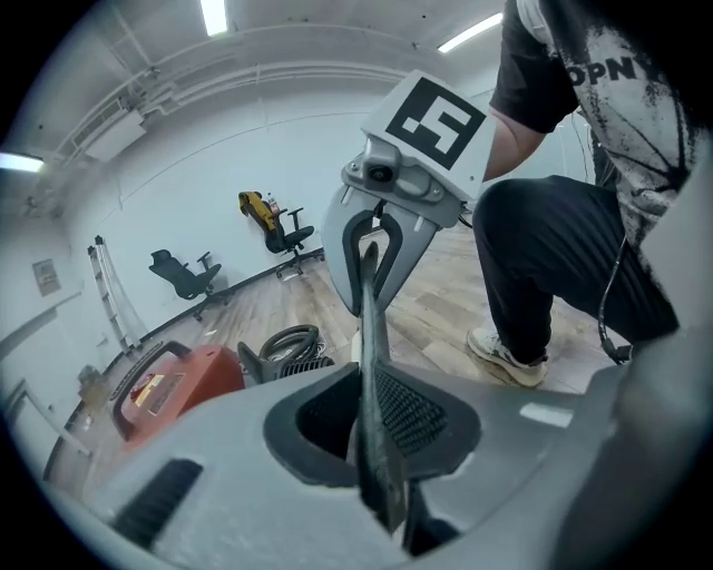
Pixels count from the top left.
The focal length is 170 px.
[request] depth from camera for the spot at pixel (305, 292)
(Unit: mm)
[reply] 1386 mm.
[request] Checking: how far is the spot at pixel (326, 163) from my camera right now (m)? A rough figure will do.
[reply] 2.26 m.
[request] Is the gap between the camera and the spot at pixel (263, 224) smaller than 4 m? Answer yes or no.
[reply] Yes.
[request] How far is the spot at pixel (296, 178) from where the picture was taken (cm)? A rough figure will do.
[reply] 215 cm.
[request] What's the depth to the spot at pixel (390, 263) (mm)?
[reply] 142 mm.
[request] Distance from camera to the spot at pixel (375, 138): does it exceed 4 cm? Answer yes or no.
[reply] Yes.
